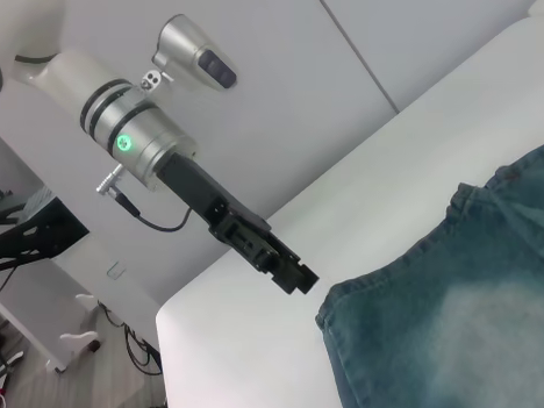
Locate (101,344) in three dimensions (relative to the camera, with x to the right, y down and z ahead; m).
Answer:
(-0.730, 0.604, 3.096)

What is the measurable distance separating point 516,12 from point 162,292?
58.3 cm

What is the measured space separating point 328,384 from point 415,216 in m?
0.189

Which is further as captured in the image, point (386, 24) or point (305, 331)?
point (386, 24)

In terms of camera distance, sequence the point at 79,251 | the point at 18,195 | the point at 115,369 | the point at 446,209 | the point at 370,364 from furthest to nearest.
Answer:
the point at 115,369
the point at 18,195
the point at 79,251
the point at 446,209
the point at 370,364

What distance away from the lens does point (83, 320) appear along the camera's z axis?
3379mm

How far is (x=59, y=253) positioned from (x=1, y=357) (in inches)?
101.40

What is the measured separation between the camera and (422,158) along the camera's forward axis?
0.733m

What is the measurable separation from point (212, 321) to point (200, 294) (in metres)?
0.090

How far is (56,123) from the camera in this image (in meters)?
0.805

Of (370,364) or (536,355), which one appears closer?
(536,355)

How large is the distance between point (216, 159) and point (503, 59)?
36.1 centimetres

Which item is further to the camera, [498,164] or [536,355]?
[498,164]

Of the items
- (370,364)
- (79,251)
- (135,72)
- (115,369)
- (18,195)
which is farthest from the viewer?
(115,369)

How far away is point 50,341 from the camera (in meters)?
3.159

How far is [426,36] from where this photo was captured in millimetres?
885

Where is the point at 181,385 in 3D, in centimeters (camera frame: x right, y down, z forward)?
(-8.4, 17.1, 67.5)

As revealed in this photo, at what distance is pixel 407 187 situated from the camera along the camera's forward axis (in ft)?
2.291

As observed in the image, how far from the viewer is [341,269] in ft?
2.130

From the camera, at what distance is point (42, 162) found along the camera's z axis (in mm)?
818

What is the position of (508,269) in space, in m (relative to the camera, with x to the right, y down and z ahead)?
(0.165, 0.045, 0.488)

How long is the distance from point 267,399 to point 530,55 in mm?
477

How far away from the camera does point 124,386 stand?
257.3cm
